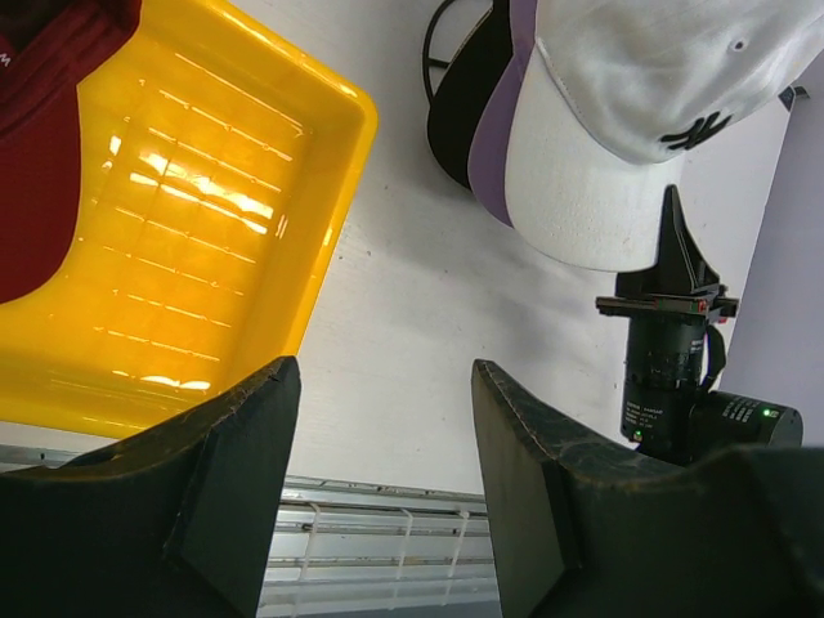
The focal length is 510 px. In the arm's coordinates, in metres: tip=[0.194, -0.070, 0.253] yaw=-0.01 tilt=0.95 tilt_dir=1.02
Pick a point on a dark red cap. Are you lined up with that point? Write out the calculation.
Dark red cap: at (44, 71)
Where the gripper would land if lowered straight down: (192, 307)
Error right in the image ≈ -0.074 m
Error up in the image ≈ 0.136 m
Image right, in the arm's axes = (cos(yaw), sin(yaw)) = (cos(-0.01), sin(-0.01)) = (1.000, -0.010)
Image up, in the arm's axes = (-sin(yaw), cos(yaw)) = (0.010, 1.000)
Move = error right × image right + error up × image up = -0.074 × (1.000, -0.010) + 0.136 × (0.010, 1.000) = (-0.073, 0.137) m
Target = tip + move = (0.194, -0.070) + (-0.073, 0.137) = (0.121, 0.067) m
Distance to move = √((-0.073)² + 0.137²) = 0.155 m
Lined up (within 0.02 m)? 0.155 ≥ 0.02, so no
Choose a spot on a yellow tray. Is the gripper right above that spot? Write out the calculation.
Yellow tray: at (227, 144)
Where the gripper would land if lowered straight down: (192, 307)
Error right in the image ≈ 0.026 m
Error up in the image ≈ 0.110 m
Image right, in the arm's axes = (cos(yaw), sin(yaw)) = (cos(-0.01), sin(-0.01)) = (1.000, -0.010)
Image up, in the arm's axes = (-sin(yaw), cos(yaw)) = (0.010, 1.000)
Move = error right × image right + error up × image up = 0.026 × (1.000, -0.010) + 0.110 × (0.010, 1.000) = (0.027, 0.110) m
Target = tip + move = (0.194, -0.070) + (0.027, 0.110) = (0.221, 0.040) m
Distance to move = √(0.027² + 0.110²) = 0.113 m
Lined up (within 0.02 m)? 0.113 ≥ 0.02, so no
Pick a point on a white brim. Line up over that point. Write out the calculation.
White brim: at (582, 205)
Where the gripper would land if lowered straight down: (192, 307)
Error right in the image ≈ 0.210 m
Error up in the image ≈ 0.068 m
Image right, in the arm's axes = (cos(yaw), sin(yaw)) = (cos(-0.01), sin(-0.01)) = (1.000, -0.010)
Image up, in the arm's axes = (-sin(yaw), cos(yaw)) = (0.010, 1.000)
Move = error right × image right + error up × image up = 0.210 × (1.000, -0.010) + 0.068 × (0.010, 1.000) = (0.211, 0.066) m
Target = tip + move = (0.194, -0.070) + (0.211, 0.066) = (0.405, -0.004) m
Distance to move = √(0.211² + 0.066²) = 0.221 m
Lined up before moving (within 0.02 m)? 0.221 ≥ 0.02, so no
